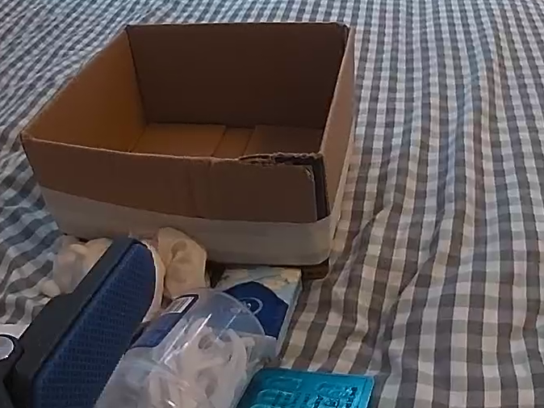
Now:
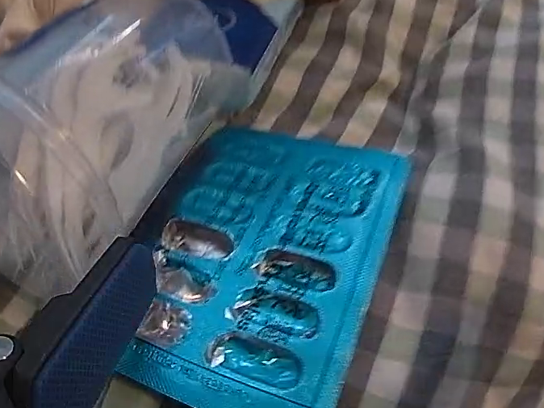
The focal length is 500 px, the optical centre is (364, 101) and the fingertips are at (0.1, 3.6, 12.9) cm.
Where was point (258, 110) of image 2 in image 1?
[282, 356]
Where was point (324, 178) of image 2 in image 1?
[325, 394]
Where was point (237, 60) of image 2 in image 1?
[267, 332]
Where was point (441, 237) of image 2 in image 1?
out of view
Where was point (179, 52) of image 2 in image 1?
[234, 333]
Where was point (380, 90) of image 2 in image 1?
[356, 336]
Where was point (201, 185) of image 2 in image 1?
[257, 403]
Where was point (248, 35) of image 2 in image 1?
[271, 315]
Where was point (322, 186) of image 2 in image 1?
[324, 398]
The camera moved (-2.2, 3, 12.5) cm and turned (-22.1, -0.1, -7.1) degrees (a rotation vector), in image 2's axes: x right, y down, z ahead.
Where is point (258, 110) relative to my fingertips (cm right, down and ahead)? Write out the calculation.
Same point in image 1: (282, 356)
Lens distortion: too large to triangulate
Depth by eye ≈ 17.7 cm
Right of the camera = (x - centre x) × depth / focal length = (258 - 364) × 17.7 / 500 = -3.8 cm
Down from the camera = (y - centre y) × depth / focal length = (110 - 101) × 17.7 / 500 = 0.3 cm
From the fingertips = (right, down, depth) - fingertips = (-3.8, 0.3, 17.7) - (0.1, 3.6, 12.9) = (-3.9, -3.3, 4.8) cm
Between the fingers? no
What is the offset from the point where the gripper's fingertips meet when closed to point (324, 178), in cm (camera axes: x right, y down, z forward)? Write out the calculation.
Same point in image 1: (325, 394)
Lens distortion: too large to triangulate
Depth by eye ≈ 14.6 cm
Right of the camera = (x - centre x) × depth / focal length = (324 - 364) × 14.6 / 500 = -1.2 cm
Down from the camera = (y - centre y) × depth / focal length = (178 - 101) × 14.6 / 500 = 2.2 cm
From the fingertips = (right, down, depth) - fingertips = (-1.2, 2.2, 14.6) - (0.1, 3.6, 12.9) = (-1.3, -1.4, 1.7) cm
Between the fingers? no
